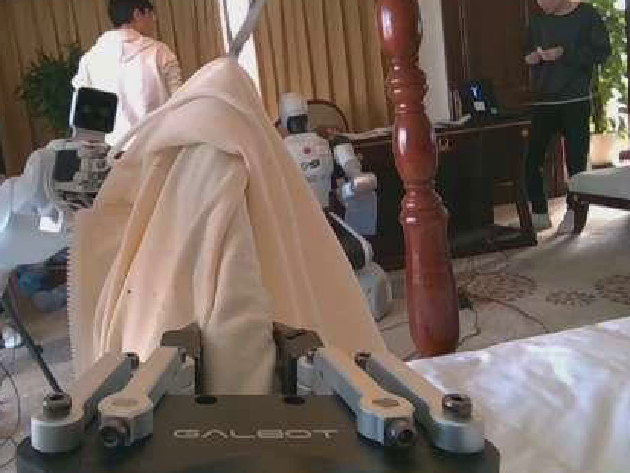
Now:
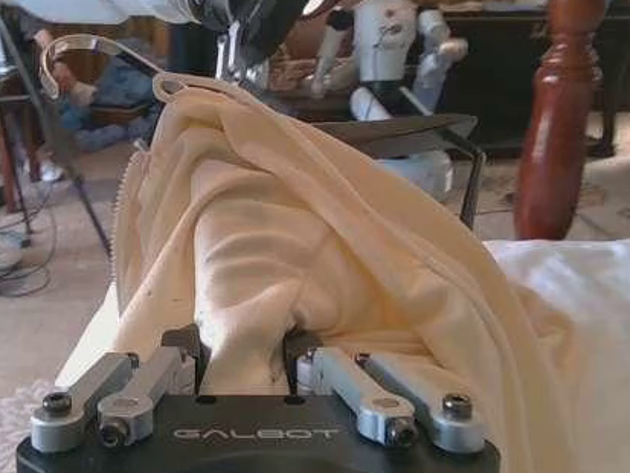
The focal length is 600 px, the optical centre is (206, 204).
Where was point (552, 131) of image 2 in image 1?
[423, 262]
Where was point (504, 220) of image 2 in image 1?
hidden
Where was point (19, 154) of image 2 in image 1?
out of view
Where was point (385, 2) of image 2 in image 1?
[301, 141]
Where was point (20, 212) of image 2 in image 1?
out of view
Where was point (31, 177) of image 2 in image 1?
out of view
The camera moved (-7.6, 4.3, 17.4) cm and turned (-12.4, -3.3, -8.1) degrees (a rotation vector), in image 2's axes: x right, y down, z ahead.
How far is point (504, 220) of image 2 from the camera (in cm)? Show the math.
Same point in image 1: hidden, so can't triangulate
Depth by eye ~ 257.1 cm
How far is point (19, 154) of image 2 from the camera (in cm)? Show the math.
Same point in image 1: out of view, so can't triangulate
Depth by eye ~ 308.8 cm
